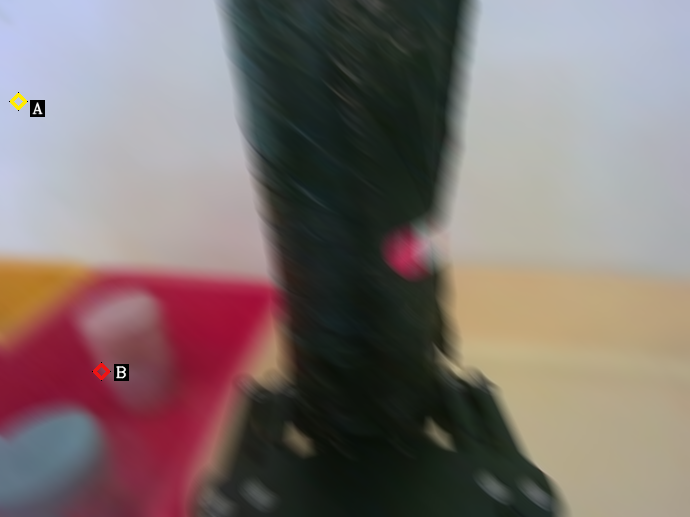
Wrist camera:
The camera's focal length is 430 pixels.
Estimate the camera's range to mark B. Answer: It's 0.301m away.
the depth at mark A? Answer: Estimated at 0.417m.
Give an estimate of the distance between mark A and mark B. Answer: About 0.304m apart.
